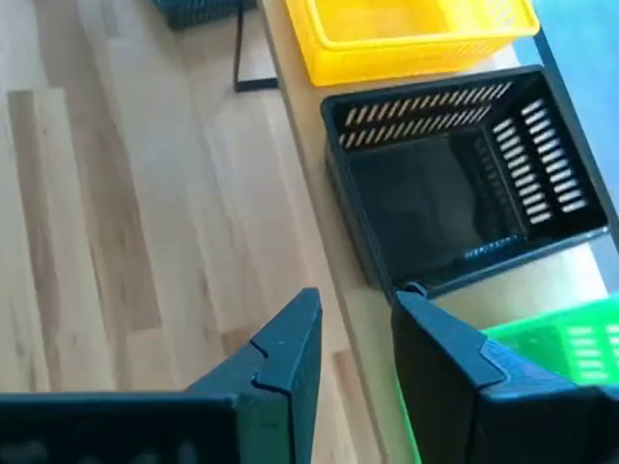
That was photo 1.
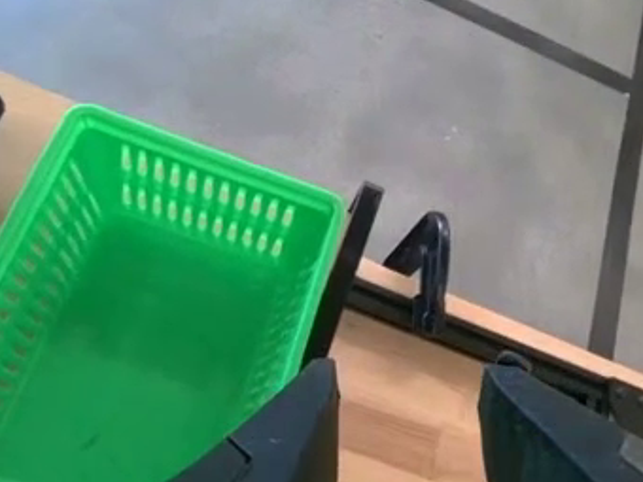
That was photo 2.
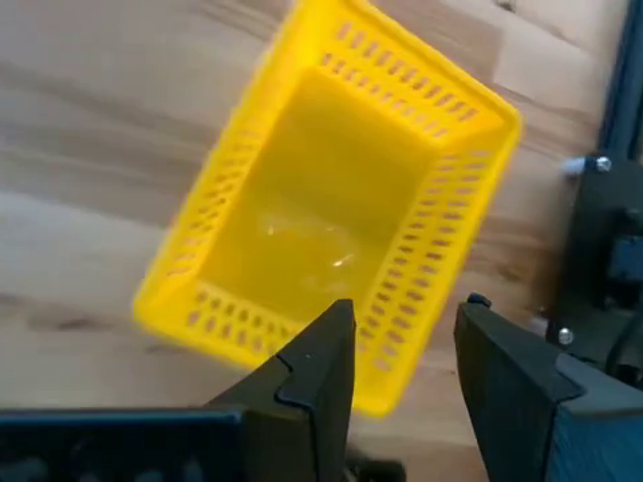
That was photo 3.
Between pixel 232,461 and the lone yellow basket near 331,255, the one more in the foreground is pixel 232,461.
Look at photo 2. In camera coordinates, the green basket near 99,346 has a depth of 26.3 centimeters.
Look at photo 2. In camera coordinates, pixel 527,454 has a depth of 8.0 centimeters.
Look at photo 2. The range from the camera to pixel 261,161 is 154.8 centimeters.
